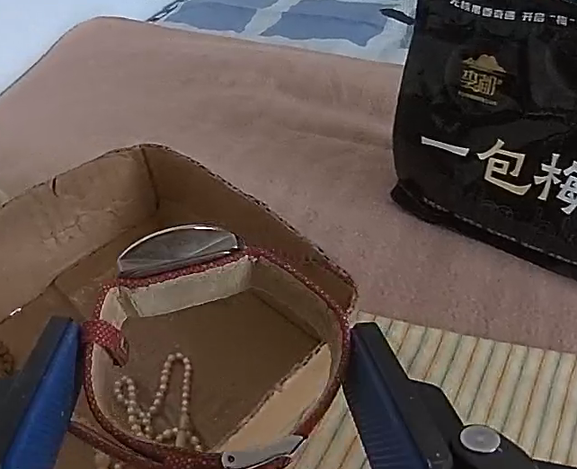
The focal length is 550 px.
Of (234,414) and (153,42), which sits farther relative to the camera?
(153,42)

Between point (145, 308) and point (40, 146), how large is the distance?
35.1cm

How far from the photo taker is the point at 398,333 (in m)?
0.287

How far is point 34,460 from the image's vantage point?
3.08 inches

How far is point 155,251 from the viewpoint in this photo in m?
0.126

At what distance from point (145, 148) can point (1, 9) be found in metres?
0.301

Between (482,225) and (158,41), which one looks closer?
(482,225)

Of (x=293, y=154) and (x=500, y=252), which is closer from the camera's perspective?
(x=500, y=252)

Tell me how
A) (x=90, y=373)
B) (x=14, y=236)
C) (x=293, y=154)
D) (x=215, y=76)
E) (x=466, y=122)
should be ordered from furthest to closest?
(x=215, y=76)
(x=293, y=154)
(x=466, y=122)
(x=14, y=236)
(x=90, y=373)

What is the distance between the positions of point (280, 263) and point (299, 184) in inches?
10.14

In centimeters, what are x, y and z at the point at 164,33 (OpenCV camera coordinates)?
(-12.8, -21.0, 54.2)

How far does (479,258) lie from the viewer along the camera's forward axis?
328 mm

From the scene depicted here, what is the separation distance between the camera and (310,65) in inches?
19.22

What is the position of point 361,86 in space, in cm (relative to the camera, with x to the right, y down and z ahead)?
(6.5, -12.5, 46.2)

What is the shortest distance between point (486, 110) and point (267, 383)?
19.1cm

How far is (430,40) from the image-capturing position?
0.988 ft

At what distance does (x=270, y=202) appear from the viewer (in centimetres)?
36.9

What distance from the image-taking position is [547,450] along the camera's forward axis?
23.4 cm

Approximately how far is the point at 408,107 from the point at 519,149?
2.79 inches

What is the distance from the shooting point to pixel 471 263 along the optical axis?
325 mm

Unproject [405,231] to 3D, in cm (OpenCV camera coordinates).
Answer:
(7.5, -0.1, 34.7)

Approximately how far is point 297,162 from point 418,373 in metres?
0.188

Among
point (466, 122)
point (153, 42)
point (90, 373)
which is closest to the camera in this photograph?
point (90, 373)
